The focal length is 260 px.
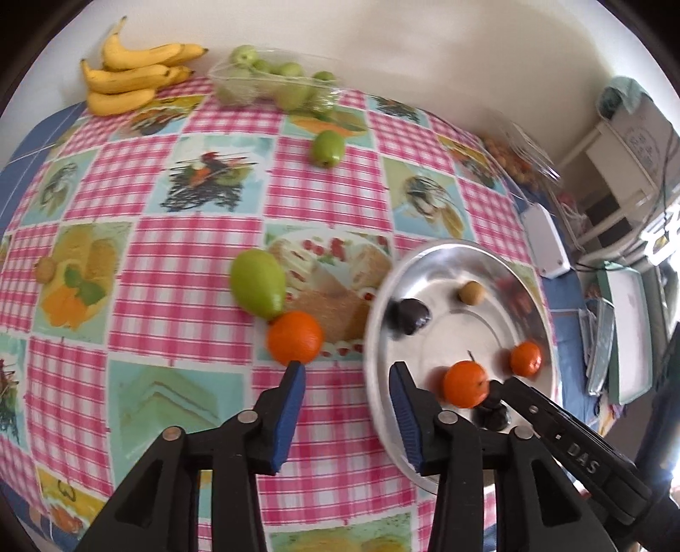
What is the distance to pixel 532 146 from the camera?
0.32 meters

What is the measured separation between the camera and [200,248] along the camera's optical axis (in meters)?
0.19

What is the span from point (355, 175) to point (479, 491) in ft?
0.94

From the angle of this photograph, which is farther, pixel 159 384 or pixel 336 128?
pixel 336 128

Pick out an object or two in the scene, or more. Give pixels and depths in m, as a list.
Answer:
- bench (170,212): 0.188 m
- green fruit (256,284): 0.158 m

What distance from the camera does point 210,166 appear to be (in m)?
0.22

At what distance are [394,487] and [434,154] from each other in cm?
40.5

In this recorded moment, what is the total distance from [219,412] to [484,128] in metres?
0.63

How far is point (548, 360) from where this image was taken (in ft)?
0.73

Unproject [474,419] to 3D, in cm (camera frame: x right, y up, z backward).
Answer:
(12.1, -11.2, -20.4)

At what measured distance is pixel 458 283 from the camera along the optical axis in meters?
0.25

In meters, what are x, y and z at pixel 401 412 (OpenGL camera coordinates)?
(0.022, -0.045, -0.094)

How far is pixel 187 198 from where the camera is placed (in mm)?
198

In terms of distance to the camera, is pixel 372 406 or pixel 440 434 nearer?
pixel 440 434

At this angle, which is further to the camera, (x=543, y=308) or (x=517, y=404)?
(x=543, y=308)

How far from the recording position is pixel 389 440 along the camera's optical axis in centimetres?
14.7

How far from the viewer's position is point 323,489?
5.96 inches

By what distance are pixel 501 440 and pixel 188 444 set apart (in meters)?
0.10
